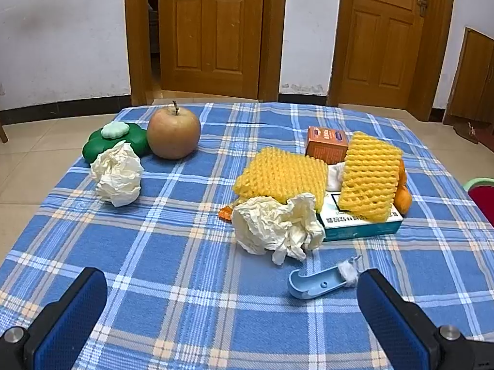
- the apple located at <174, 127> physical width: 6.9 centimeters.
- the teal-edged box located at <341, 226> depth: 25.4 centimeters.
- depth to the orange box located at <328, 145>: 33.3 centimeters.
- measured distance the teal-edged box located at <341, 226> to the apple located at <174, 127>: 21.5 centimeters.
